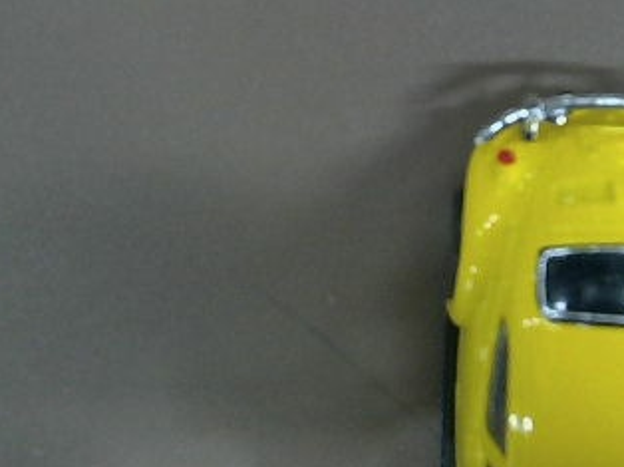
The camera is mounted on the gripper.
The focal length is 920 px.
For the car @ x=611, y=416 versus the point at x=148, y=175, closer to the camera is the car @ x=611, y=416.
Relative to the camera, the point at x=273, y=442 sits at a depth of 17.3 cm.
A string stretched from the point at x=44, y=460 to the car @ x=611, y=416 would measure 10.6 cm.
